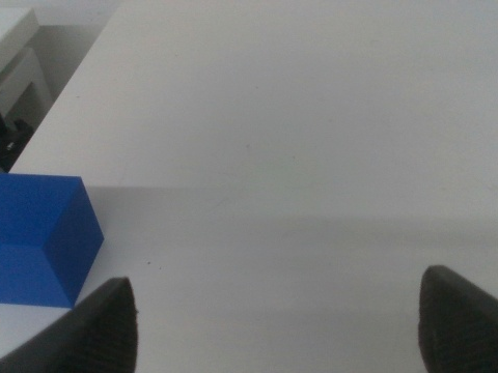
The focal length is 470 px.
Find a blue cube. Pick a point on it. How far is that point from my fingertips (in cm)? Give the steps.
Where the fingertips would meet: pixel (286, 301), depth ≈ 11.9 cm
Blue cube: pixel (23, 238), depth ≈ 21.2 cm
Ahead = object depth - fingertip depth = 21.2 - 11.9 = 9.3 cm
Right of the fingertips ≈ -11.5 cm
Down from the fingertips ≈ -0.6 cm
Total distance = √(ahead² + right² + down²) = √(9.3² + (-11.5)² + (-0.6)²) = 14.8 cm
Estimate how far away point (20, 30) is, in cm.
51.2
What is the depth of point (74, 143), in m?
0.35
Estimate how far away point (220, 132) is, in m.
0.36
